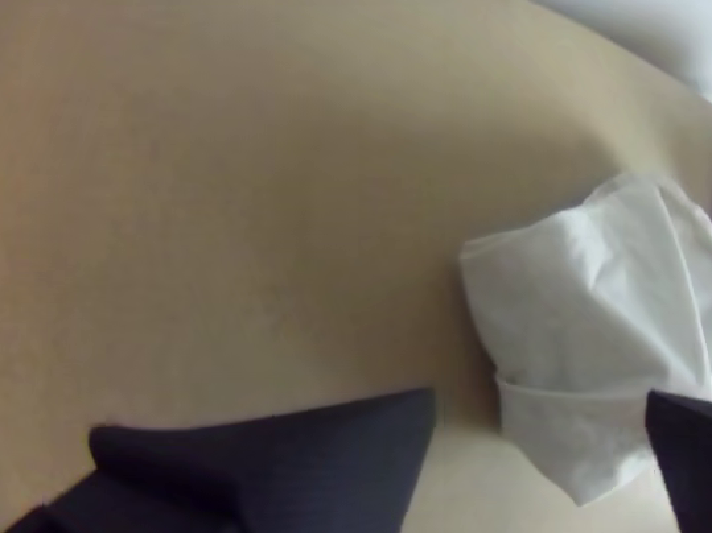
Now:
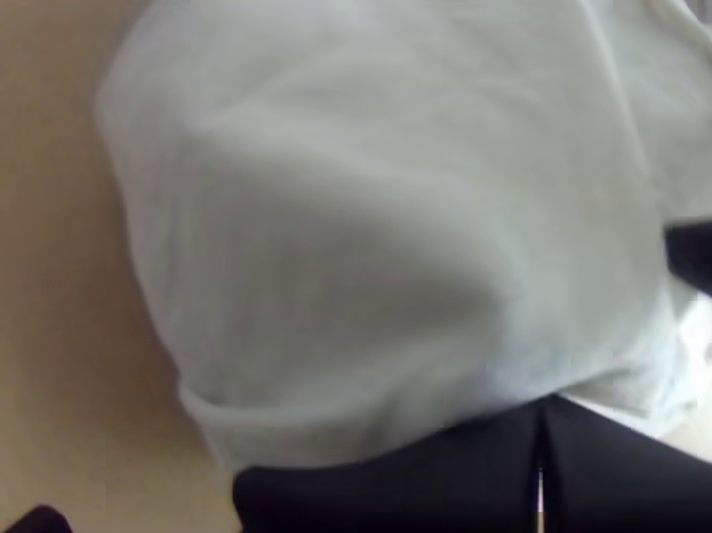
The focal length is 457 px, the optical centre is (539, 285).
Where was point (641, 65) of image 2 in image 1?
[692, 268]
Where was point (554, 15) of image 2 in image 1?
[663, 245]
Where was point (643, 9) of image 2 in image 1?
[694, 233]
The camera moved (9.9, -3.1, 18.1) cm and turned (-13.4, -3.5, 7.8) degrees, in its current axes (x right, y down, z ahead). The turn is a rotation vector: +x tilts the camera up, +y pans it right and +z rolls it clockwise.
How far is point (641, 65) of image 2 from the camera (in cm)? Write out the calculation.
Match in image 1: (692, 268)
Lens distortion: too large to triangulate
Depth by eye ~ 15.4 cm
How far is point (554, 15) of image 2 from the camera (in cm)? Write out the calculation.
Match in image 1: (663, 245)
Lens distortion: too large to triangulate
Depth by eye ~ 13.2 cm
